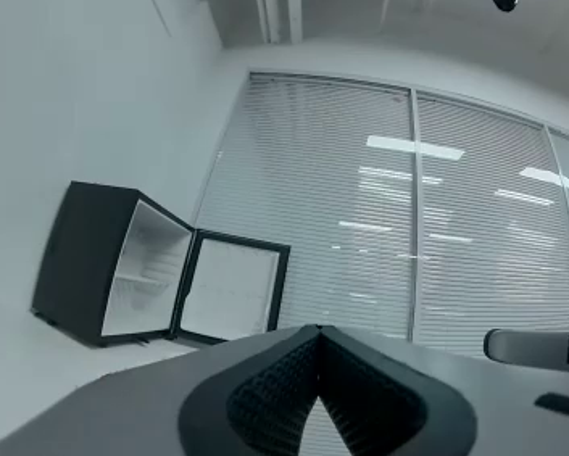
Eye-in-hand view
| the spot at 411,31 distance from viewpoint | 1.481 m |
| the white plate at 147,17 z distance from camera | Not in frame |
